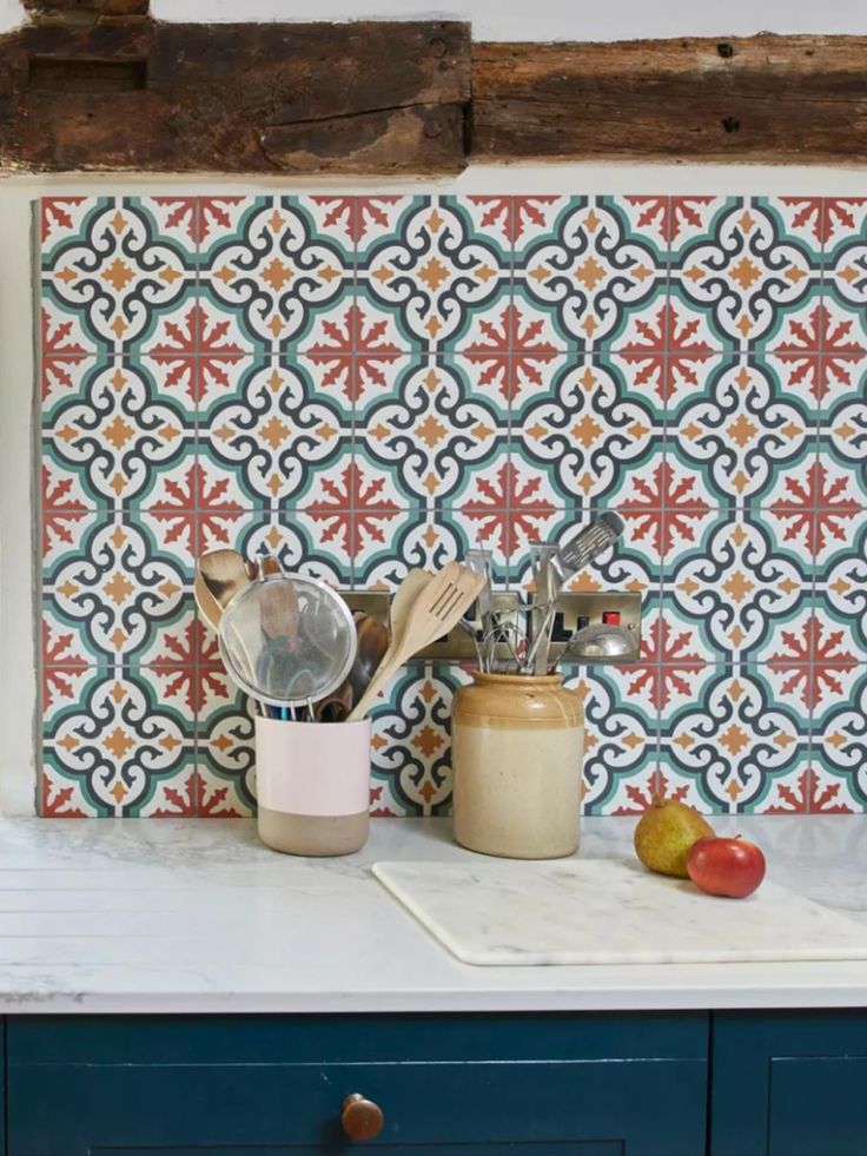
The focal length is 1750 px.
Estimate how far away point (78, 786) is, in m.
2.126
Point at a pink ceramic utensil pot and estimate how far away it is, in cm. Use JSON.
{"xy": [313, 786], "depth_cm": 191.0}
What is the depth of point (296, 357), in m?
2.130
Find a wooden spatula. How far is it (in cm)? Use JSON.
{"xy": [422, 621], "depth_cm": 195.7}
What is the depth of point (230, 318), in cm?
212.6
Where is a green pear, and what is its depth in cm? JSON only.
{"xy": [669, 836], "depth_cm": 186.4}
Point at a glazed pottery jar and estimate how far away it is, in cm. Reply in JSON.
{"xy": [517, 766], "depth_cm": 192.3}
